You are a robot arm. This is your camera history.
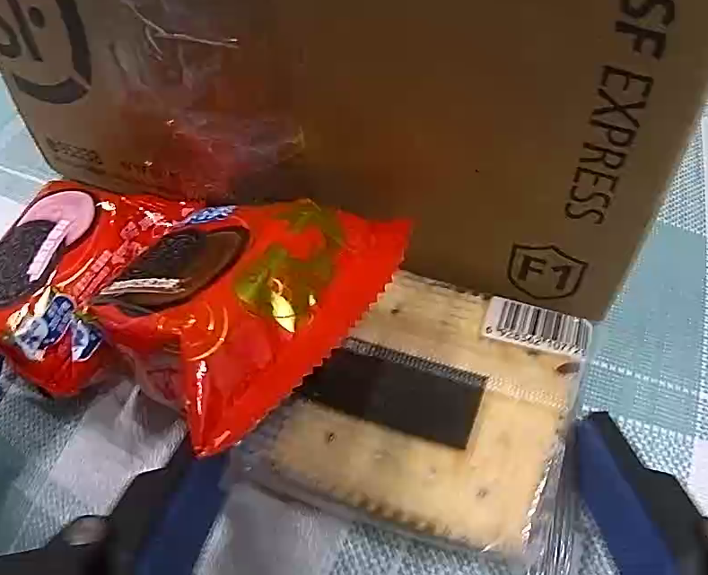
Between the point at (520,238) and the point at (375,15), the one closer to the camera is the point at (375,15).
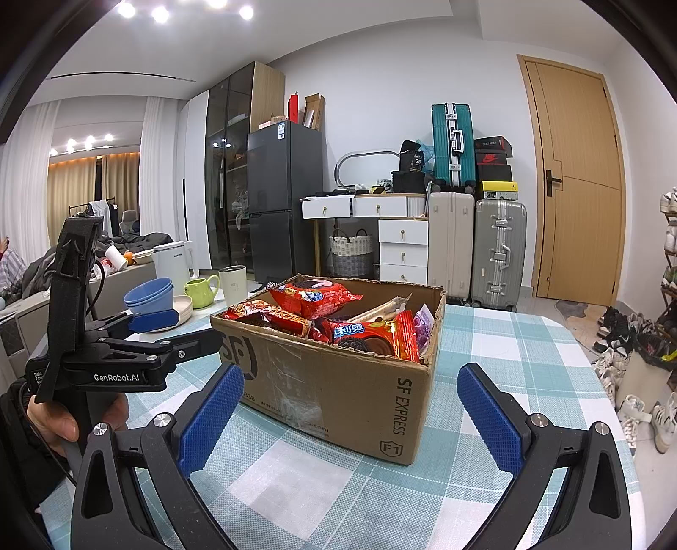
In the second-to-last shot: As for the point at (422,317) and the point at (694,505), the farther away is the point at (422,317).
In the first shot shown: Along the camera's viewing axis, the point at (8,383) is 17 cm out.
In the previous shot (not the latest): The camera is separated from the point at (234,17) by 12 cm.
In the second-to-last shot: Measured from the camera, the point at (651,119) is 10 cm away.
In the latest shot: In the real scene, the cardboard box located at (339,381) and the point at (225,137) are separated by 399 cm, point to point.
